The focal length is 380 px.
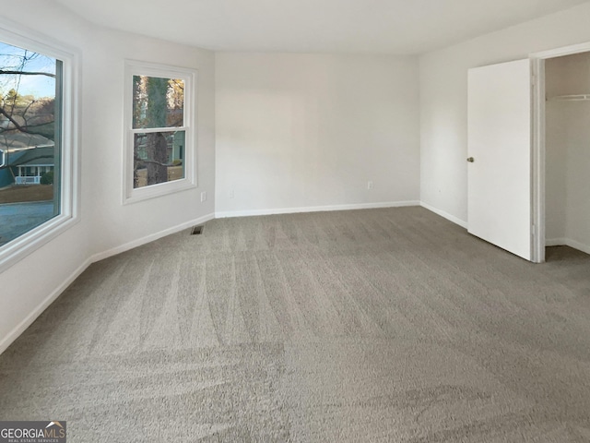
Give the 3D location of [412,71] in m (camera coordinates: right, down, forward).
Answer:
(1.90, -2.42, 6.15)

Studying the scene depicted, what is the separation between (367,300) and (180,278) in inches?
66.5

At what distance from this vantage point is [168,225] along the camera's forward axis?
4.89 metres

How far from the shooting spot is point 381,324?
103 inches

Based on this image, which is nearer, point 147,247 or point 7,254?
point 7,254

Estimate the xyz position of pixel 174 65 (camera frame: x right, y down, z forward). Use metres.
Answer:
(-1.49, -1.93, 4.70)

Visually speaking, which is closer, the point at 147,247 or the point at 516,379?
the point at 516,379

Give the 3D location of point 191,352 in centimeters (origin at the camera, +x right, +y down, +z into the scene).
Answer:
(-63, 79, 231)

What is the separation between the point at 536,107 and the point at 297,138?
3.22 m

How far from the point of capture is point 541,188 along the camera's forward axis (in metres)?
3.73

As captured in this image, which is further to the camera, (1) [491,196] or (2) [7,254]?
(1) [491,196]

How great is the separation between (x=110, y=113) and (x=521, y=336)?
4.13m

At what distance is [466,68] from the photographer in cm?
487

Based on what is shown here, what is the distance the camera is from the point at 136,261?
3.90 meters

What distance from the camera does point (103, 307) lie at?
290 centimetres

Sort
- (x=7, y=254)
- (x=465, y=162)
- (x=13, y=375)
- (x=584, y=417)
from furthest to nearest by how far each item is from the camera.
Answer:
1. (x=465, y=162)
2. (x=7, y=254)
3. (x=13, y=375)
4. (x=584, y=417)

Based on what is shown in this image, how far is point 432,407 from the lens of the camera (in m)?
1.81

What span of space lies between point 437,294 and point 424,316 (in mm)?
427

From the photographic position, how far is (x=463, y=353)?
2254mm

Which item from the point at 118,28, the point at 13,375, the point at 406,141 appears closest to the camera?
the point at 13,375

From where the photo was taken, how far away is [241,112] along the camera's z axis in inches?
223

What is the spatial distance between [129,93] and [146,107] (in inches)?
12.9

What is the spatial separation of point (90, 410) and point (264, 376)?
85cm
